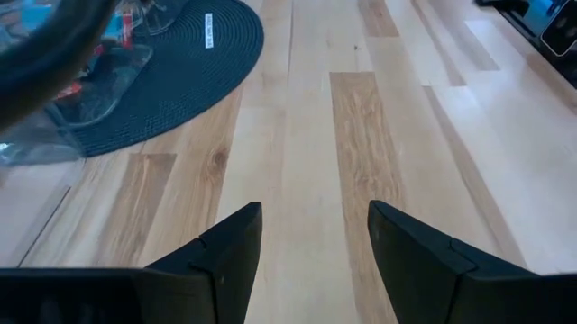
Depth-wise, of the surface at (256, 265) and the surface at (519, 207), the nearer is the surface at (256, 265).
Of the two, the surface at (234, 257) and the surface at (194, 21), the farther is the surface at (194, 21).
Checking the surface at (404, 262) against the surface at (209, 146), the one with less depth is the surface at (404, 262).
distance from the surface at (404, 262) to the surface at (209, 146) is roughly 20.0 cm
